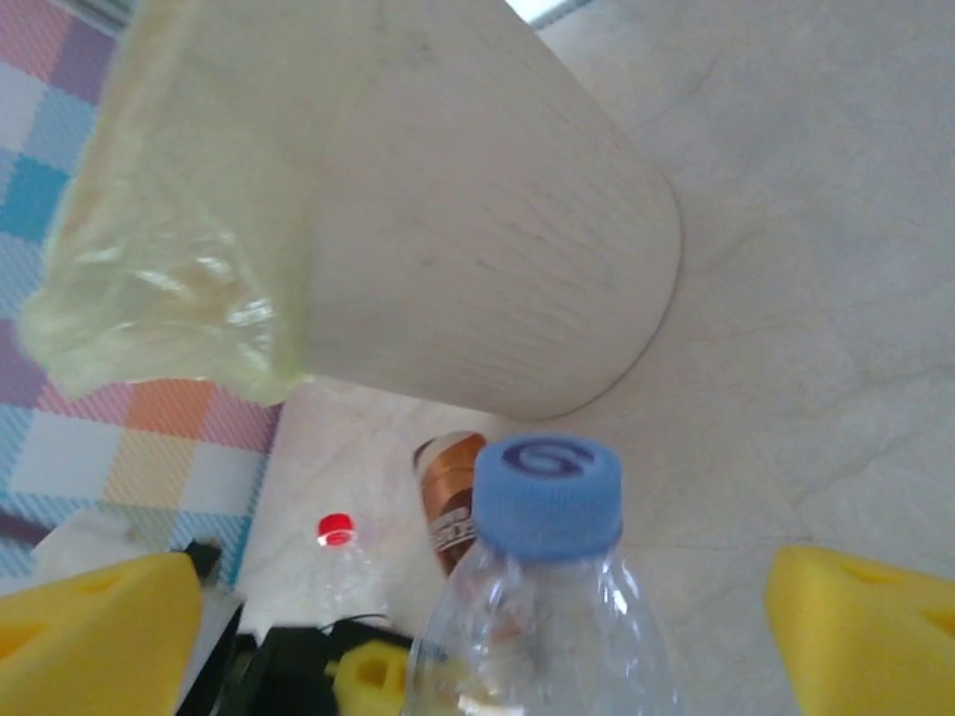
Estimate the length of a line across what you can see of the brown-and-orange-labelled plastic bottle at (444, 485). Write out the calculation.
Real span ≈ 8.2 cm
Endpoints: (436, 554), (451, 433)
Span in the image = √((451 - 436)² + (554 - 433)²) = 122 px
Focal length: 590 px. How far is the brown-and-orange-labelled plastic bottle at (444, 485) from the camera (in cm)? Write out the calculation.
Distance = focal length × real span / span in the image = 590 × 8.2 / 122 = 39.7 cm
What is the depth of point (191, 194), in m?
0.188
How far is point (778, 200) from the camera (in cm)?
34.1
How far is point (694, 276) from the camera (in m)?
0.367
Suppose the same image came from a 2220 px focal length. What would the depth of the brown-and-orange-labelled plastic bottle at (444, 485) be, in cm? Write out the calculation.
Distance = focal length × real span / span in the image = 2220 × 8.2 / 122 = 149.2 cm
